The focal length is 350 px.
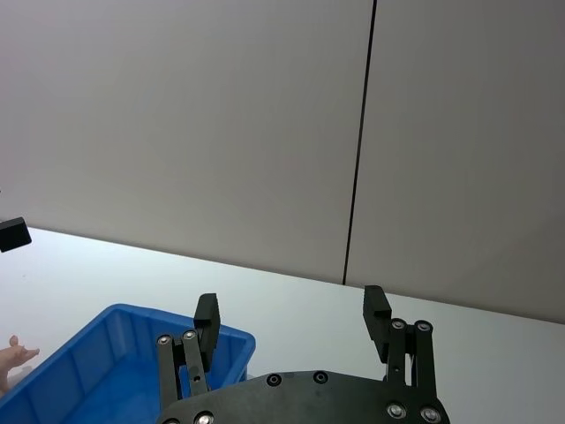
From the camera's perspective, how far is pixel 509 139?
42.8 centimetres

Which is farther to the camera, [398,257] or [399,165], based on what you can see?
[398,257]

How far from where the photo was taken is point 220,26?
481mm

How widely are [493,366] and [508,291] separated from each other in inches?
5.16

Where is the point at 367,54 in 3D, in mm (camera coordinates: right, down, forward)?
(112, -204, 445)

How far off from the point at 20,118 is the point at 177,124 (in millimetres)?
323

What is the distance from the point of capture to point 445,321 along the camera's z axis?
1.610 ft

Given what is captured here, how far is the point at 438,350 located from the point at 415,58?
1.209 ft

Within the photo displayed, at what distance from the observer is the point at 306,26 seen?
17.77 inches

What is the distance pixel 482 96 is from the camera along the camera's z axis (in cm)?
42.1

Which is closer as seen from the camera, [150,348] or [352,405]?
[352,405]

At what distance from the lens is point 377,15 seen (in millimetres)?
424

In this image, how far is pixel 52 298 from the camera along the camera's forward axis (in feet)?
1.699

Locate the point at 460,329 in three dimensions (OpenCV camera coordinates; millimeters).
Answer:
(248, 161, 478)

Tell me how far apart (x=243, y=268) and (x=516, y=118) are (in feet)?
1.472

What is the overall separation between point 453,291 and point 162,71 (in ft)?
1.824

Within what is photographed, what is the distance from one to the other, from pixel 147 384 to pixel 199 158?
0.335 meters

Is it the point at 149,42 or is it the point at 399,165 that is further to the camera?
the point at 149,42

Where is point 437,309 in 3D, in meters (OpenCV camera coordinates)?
(0.233, 0.145, 0.515)

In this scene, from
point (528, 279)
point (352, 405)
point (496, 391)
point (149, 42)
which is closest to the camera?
point (352, 405)

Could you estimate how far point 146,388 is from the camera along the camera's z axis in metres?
0.373

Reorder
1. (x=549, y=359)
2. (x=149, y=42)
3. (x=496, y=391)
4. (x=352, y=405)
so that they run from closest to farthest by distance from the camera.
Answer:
1. (x=352, y=405)
2. (x=496, y=391)
3. (x=549, y=359)
4. (x=149, y=42)

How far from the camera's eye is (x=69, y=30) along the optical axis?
0.544 metres
